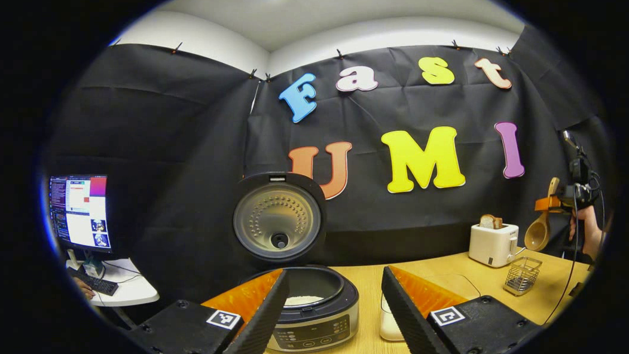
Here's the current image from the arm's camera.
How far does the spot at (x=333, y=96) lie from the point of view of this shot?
About 0.925m
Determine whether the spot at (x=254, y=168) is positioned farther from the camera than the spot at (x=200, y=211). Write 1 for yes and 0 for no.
1
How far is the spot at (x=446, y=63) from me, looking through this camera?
About 0.633m
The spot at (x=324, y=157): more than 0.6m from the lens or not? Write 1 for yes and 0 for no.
1
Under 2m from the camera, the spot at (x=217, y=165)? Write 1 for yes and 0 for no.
1
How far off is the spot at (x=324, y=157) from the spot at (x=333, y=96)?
About 0.385m
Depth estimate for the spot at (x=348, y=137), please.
About 0.855m
